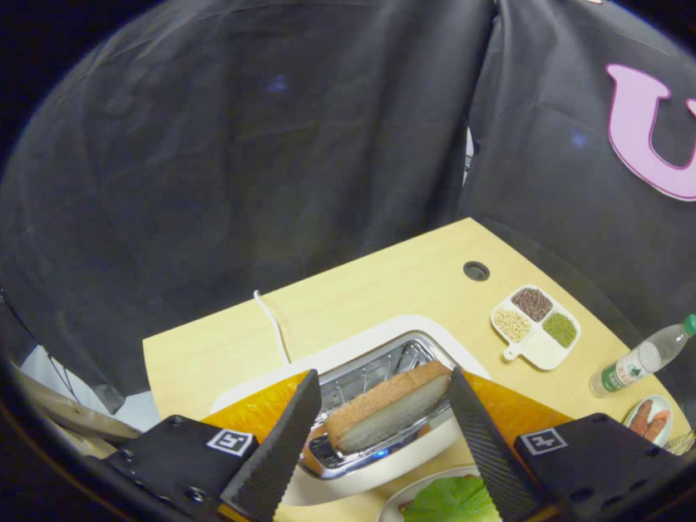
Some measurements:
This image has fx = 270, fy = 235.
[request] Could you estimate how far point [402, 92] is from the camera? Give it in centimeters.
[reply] Roughly 49.4 centimeters
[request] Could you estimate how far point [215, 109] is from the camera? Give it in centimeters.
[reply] Roughly 40.1 centimeters
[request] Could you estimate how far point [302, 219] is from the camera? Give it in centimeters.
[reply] Roughly 66.5 centimeters
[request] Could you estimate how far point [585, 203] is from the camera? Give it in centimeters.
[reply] Roughly 39.5 centimeters
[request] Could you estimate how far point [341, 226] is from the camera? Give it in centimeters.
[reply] Roughly 71.9 centimeters
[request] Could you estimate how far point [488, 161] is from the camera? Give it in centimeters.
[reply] Roughly 56.6 centimeters
